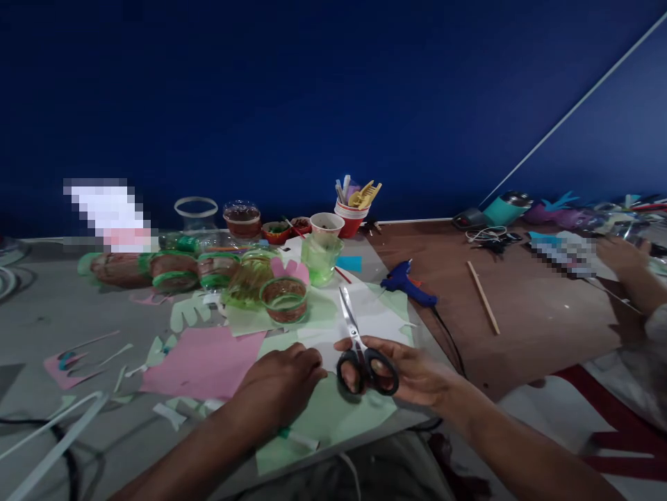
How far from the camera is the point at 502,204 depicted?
0.61 meters

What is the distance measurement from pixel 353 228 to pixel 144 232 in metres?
0.41

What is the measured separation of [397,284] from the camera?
424 millimetres

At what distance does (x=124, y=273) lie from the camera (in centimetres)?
34.8

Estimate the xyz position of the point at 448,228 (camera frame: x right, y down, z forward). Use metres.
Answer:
(0.339, -0.086, 0.639)

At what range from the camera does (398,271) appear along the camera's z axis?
1.476 feet

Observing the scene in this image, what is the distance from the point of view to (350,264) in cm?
47.3

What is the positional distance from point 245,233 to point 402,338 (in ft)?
1.25

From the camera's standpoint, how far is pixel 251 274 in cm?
34.2

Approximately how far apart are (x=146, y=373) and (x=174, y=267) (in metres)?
0.19

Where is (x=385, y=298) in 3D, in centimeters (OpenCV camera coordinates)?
(9.8, 11.9, 41.1)

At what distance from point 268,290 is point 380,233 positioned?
0.35m

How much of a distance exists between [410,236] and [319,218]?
0.26 m

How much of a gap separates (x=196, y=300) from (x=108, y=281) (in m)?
0.13

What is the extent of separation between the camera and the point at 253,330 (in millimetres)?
331

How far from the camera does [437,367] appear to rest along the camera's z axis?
0.753 feet

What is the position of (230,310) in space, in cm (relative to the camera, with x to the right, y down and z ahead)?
(-15.5, 12.1, 34.2)

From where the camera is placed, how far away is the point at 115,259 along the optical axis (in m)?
0.35

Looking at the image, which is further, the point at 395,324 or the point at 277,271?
the point at 395,324
